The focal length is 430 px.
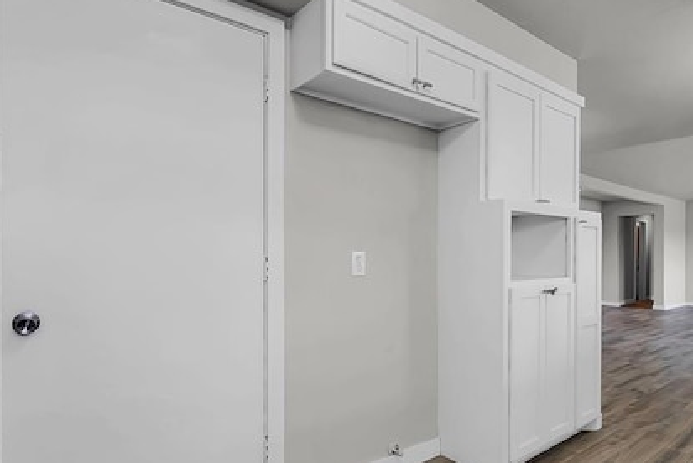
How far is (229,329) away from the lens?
186cm

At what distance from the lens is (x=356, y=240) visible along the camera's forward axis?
2.19 meters

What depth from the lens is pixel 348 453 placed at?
82.8 inches

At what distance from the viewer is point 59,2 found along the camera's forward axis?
164 centimetres

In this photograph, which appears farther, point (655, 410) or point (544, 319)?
point (655, 410)

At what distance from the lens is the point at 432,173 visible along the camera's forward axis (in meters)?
2.47

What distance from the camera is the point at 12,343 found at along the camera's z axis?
1520 mm

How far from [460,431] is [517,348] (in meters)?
0.59

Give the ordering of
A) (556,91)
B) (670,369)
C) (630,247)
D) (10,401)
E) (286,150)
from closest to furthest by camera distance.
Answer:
(10,401) < (286,150) < (556,91) < (670,369) < (630,247)

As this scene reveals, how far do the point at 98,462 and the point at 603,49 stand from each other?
3494 mm

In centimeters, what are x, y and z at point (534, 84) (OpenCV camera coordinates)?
(114, -88, 251)

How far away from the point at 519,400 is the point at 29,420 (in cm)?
202

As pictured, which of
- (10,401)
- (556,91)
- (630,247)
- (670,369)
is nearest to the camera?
(10,401)

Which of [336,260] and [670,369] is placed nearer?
[336,260]

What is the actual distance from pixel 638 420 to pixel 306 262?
2.68m

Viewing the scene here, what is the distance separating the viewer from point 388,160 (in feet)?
7.55

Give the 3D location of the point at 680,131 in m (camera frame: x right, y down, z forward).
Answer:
(3.82, -1.15, 4.47)

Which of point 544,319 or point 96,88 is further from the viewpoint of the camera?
point 544,319

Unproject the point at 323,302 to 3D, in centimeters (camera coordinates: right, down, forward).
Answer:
(-9, 34, 209)

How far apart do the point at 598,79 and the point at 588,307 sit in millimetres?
1889

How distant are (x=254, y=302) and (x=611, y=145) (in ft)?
17.3

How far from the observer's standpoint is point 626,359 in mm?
4443

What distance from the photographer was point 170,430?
5.68 feet
